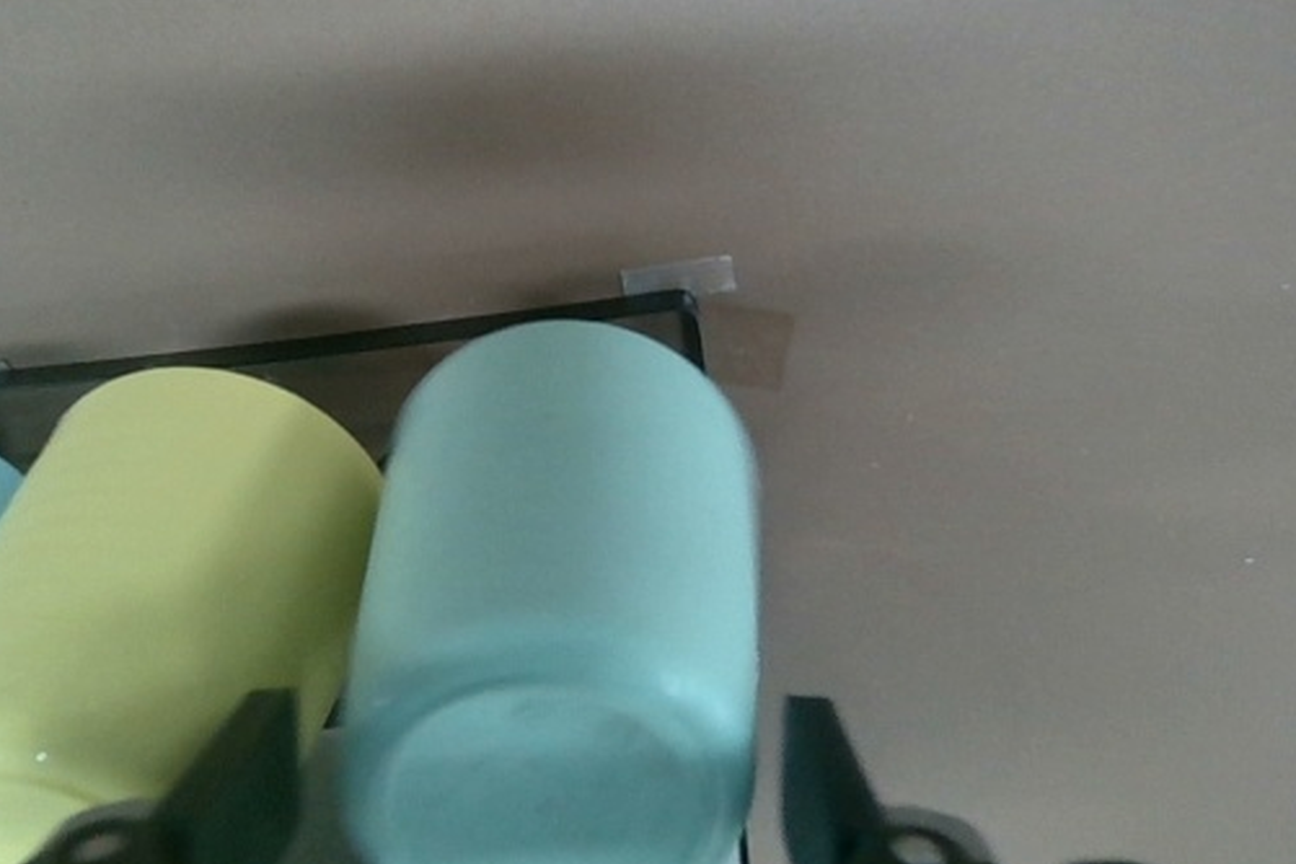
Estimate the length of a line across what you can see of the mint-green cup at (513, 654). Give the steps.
Physical size ~ 5.7 cm
Opposite edges: (353, 654), (759, 654)
Size in pixels = 759 - 353 = 406 px
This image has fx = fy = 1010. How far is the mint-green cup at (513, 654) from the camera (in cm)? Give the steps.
Distance from the camera = focal length * physical size / size in pixels = 1010 * 5.7 / 406 = 14.2 cm
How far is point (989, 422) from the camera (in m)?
0.29
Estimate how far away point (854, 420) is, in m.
0.29
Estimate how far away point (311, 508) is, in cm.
17.6
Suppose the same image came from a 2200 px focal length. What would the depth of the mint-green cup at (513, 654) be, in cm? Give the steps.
Distance from the camera = focal length * physical size / size in pixels = 2200 * 5.7 / 406 = 30.9 cm
